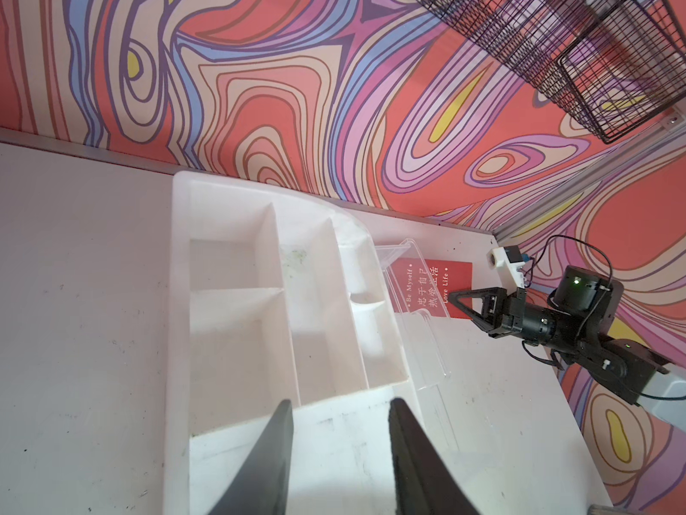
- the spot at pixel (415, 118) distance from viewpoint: 51 cm
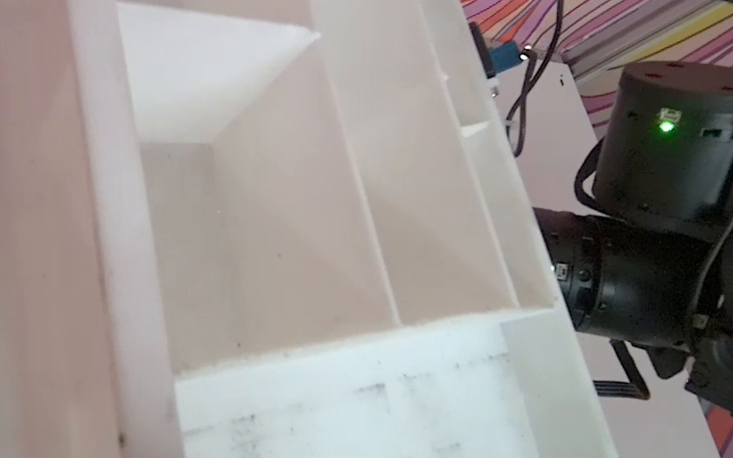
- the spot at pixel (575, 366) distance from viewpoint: 23 cm
